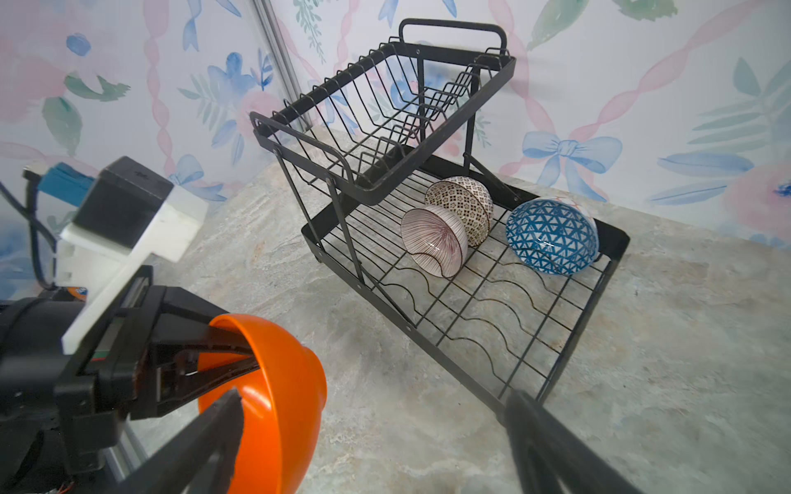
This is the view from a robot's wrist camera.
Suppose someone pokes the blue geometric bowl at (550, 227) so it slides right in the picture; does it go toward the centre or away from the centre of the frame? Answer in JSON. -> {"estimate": "away from the centre"}
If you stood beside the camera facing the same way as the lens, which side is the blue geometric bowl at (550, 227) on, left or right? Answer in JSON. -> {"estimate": "right"}
